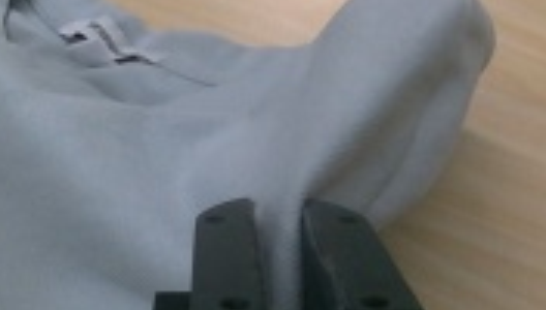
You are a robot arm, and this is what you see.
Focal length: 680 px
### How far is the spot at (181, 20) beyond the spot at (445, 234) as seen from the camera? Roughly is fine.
Approximately 3 inches.

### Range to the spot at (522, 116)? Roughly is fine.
Maybe 9 inches.

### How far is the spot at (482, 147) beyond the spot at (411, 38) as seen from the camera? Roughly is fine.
3 inches farther.

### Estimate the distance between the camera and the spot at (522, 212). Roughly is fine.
It's about 8 inches away.

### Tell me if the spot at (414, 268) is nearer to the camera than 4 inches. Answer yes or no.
No

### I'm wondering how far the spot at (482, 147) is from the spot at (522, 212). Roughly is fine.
roughly 1 inch

